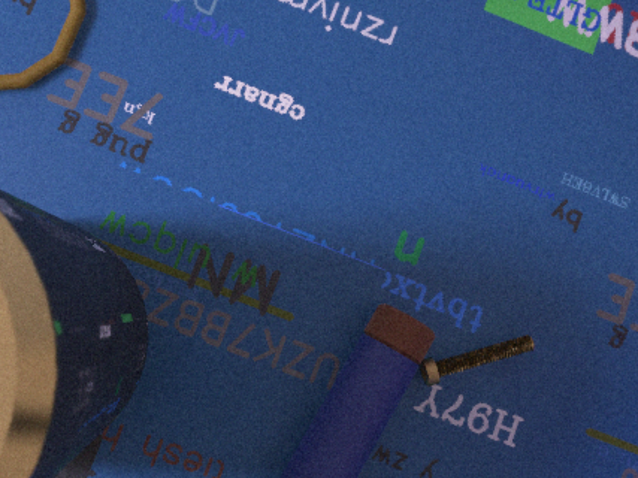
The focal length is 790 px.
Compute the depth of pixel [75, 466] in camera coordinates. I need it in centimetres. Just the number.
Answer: 21.8
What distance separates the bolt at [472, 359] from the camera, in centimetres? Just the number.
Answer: 22.6
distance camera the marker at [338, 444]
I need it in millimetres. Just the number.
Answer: 209
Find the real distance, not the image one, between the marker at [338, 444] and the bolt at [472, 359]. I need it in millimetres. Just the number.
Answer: 47
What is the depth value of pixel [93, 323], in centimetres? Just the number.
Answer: 13.6
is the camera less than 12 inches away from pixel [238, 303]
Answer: yes
